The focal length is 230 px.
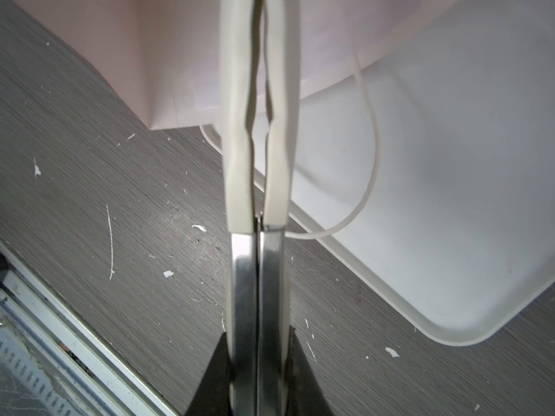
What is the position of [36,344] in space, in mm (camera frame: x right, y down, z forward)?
(-299, 159, 262)

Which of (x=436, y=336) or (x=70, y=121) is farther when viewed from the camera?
(x=70, y=121)

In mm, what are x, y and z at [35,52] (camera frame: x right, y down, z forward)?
(-259, -157, 229)

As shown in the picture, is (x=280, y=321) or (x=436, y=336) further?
(x=436, y=336)

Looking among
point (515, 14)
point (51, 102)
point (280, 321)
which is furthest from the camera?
point (51, 102)

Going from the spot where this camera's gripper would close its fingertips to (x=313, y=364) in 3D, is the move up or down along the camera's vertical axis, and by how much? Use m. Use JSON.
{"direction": "down", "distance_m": 0.093}

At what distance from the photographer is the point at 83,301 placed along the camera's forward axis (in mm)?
253

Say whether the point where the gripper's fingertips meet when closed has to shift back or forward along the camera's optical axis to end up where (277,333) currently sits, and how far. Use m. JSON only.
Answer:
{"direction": "back", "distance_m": 0.022}

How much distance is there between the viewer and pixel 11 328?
26.1 cm

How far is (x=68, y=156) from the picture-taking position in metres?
0.237

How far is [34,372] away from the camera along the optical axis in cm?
26.5

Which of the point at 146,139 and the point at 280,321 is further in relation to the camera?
the point at 146,139

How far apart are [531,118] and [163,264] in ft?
1.098

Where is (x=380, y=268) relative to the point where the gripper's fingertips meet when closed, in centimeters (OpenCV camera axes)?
(9.9, 0.0, 12.2)

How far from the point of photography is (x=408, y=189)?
20.6 cm

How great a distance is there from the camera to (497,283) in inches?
8.14

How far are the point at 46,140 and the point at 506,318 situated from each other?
462 millimetres

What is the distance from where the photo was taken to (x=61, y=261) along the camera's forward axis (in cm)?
25.2

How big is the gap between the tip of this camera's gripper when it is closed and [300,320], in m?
0.148

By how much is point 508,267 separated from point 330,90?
19.8 cm

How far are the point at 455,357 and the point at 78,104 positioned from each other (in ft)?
1.413

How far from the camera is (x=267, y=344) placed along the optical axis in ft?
0.234

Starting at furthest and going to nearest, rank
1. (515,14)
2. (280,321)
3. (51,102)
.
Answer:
(51,102), (515,14), (280,321)

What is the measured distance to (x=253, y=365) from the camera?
72mm

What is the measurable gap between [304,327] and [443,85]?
0.745 feet

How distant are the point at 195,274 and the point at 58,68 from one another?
0.250m

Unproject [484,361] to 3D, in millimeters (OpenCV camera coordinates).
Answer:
(177, 124, 216)
